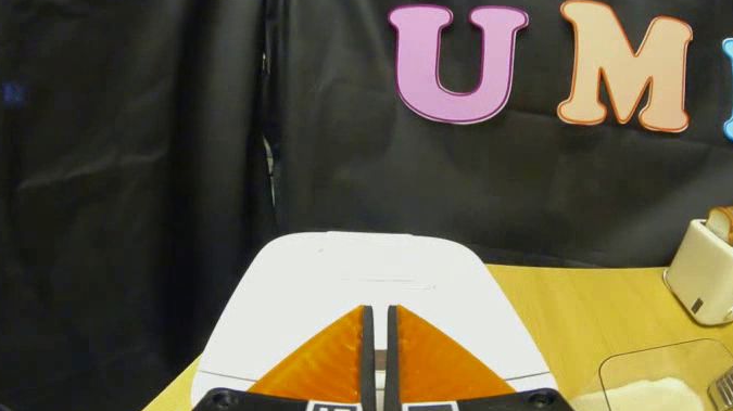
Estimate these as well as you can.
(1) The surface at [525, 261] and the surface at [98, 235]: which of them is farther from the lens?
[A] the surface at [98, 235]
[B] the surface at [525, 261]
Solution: B
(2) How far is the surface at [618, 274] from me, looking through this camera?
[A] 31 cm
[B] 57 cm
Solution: B
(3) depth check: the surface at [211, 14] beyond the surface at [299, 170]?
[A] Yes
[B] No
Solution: B
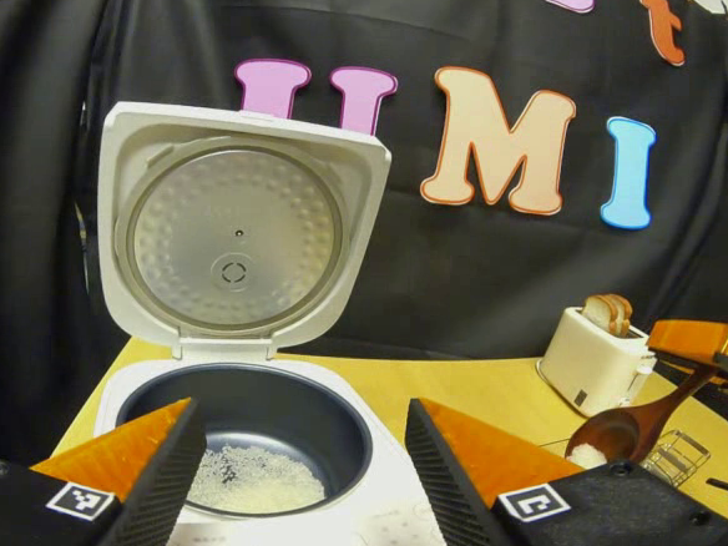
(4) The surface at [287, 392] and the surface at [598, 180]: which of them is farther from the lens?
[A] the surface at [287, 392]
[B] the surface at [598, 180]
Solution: B
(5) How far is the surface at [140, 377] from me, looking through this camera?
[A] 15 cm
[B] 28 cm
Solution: B
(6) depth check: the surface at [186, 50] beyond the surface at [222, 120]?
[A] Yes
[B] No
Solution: A
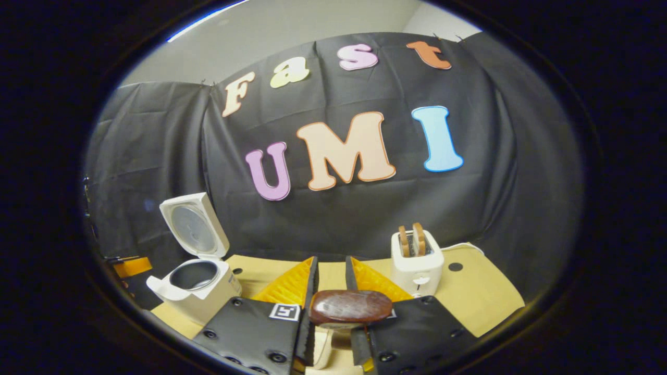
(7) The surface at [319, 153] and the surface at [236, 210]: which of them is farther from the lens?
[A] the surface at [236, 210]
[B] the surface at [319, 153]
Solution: A
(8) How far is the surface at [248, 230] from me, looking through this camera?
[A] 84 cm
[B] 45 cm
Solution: A
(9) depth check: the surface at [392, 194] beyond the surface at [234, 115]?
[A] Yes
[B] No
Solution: B
